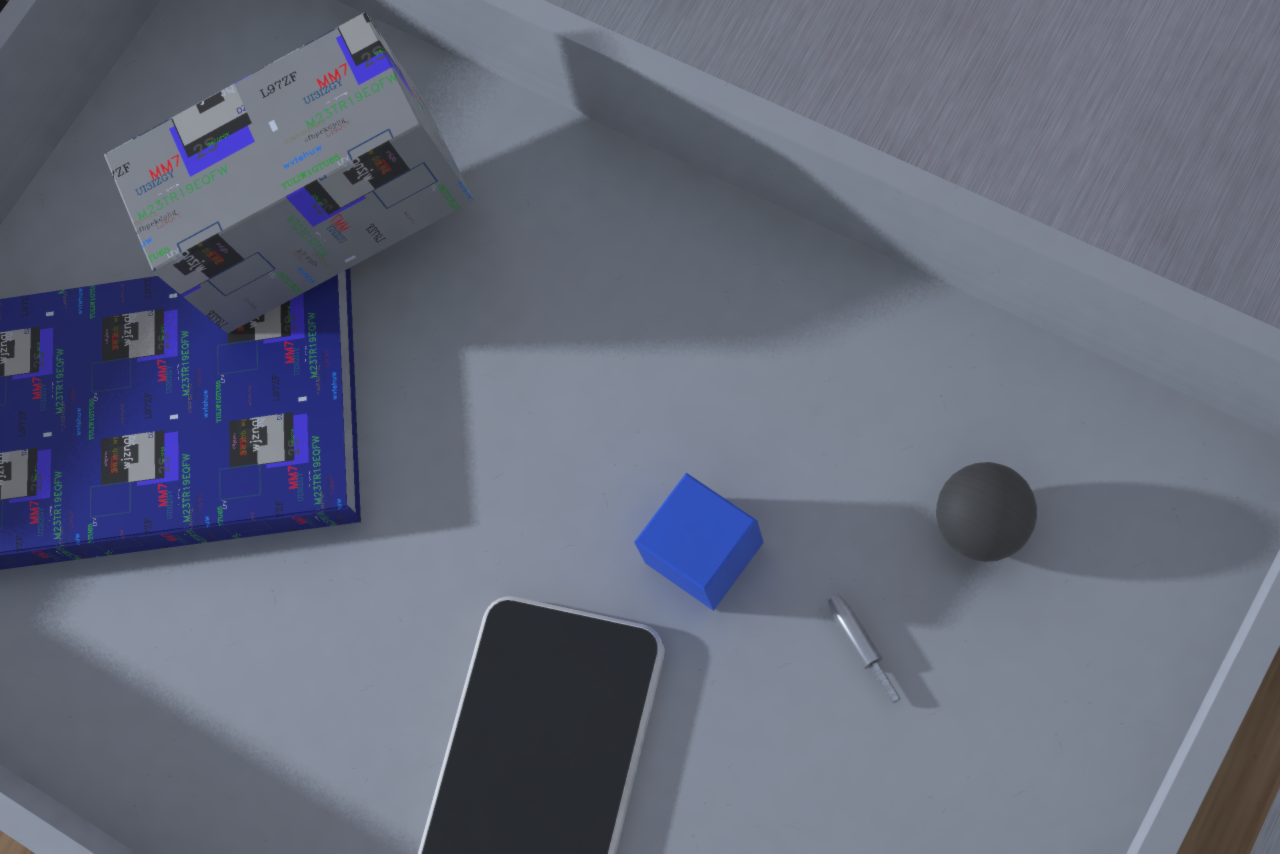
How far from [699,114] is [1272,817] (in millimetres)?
939

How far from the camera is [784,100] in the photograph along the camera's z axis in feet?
5.653

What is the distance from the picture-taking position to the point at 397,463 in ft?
2.631

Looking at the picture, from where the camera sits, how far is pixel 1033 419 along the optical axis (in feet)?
2.521

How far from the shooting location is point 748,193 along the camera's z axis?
821 millimetres

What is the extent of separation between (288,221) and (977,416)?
0.297m

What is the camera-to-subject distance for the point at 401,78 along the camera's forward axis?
75.8cm

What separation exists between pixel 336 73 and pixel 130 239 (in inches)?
6.58

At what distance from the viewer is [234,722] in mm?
774

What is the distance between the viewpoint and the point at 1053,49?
1.701m

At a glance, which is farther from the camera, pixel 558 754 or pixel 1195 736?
pixel 558 754

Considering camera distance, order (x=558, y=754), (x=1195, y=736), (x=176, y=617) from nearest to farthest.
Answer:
(x=1195, y=736) → (x=558, y=754) → (x=176, y=617)

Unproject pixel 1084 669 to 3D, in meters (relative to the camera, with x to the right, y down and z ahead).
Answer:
(0.177, 0.096, 0.732)

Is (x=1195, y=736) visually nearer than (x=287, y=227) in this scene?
Yes

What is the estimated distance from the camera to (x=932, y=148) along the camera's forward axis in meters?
1.686

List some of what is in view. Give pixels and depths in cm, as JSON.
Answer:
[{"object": "ball", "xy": [986, 511], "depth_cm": 71.8}, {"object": "box", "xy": [288, 176], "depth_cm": 73.9}]

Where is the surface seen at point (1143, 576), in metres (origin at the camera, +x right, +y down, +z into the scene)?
(0.202, 0.060, 0.740)

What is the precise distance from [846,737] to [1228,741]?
6.06 inches
